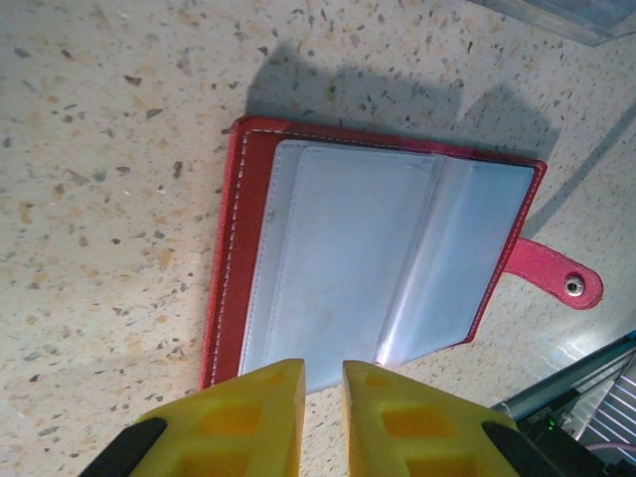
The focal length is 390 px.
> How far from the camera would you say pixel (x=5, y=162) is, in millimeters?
76 mm
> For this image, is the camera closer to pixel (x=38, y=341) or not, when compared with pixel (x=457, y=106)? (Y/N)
Y
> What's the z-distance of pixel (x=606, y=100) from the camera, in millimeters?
198 mm
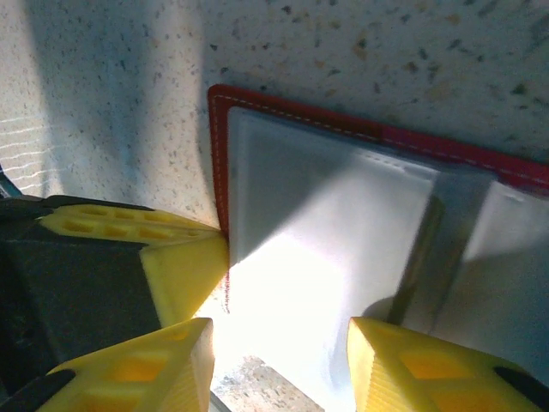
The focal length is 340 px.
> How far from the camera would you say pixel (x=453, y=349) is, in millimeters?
70 mm
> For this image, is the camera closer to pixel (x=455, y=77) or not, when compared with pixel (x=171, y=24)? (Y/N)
Y
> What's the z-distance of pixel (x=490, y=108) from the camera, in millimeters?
63 mm
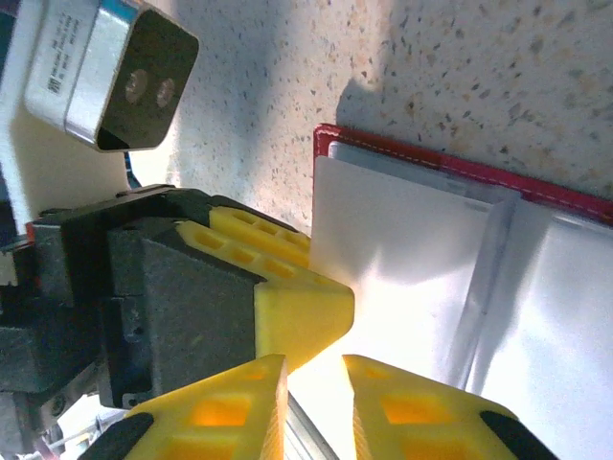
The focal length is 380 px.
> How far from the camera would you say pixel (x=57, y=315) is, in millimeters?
102 mm
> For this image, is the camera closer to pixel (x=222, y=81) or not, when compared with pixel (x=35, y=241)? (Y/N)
N
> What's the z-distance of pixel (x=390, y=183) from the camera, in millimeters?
119 mm
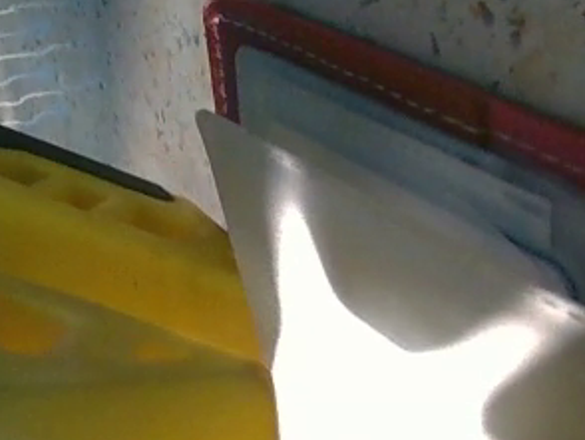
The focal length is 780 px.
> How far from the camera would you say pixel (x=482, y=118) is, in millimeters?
74 mm
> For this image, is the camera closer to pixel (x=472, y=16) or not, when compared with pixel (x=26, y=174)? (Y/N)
Y
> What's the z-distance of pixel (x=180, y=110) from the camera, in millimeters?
156 mm
